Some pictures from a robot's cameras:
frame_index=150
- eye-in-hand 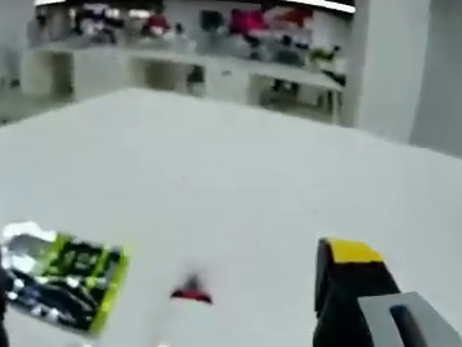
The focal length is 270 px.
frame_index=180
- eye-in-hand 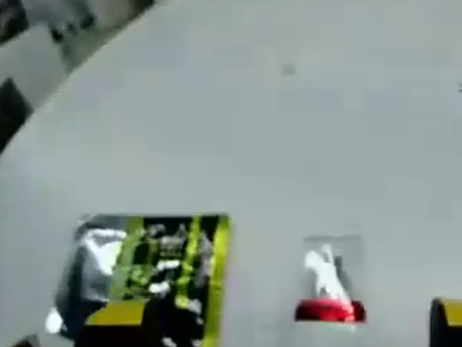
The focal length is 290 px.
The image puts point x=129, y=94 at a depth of 15.2 inches.
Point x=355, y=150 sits 8.9 inches from the camera.
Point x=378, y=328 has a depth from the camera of 5.6 inches.
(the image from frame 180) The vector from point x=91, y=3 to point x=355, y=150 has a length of 144.6 inches.
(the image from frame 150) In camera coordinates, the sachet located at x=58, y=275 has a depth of 8.7 inches.
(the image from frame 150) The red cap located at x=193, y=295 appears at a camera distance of 8.3 inches.
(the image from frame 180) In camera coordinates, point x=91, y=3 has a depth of 108.0 inches.
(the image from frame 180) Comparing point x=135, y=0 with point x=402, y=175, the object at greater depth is point x=135, y=0.
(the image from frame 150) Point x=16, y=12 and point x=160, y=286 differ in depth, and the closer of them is point x=160, y=286.
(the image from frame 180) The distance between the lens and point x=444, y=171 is 7.4 inches.
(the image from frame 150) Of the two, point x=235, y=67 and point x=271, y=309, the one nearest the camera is point x=271, y=309.
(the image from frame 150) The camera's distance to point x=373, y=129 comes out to 93.1 inches.
